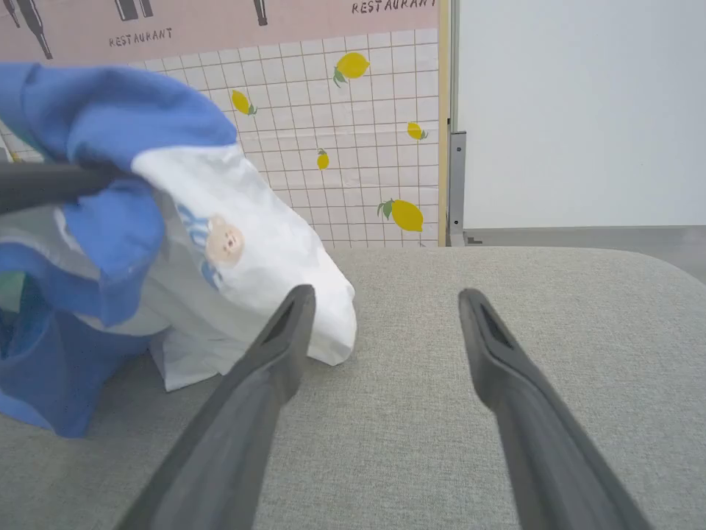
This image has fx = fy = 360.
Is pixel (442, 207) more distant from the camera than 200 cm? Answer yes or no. No.
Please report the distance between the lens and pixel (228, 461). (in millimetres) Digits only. 67
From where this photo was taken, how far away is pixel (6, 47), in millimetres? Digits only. 949
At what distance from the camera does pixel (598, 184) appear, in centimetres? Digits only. 100.7
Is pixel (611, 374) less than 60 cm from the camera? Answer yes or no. Yes.
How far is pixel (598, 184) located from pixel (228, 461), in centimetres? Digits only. 122.7
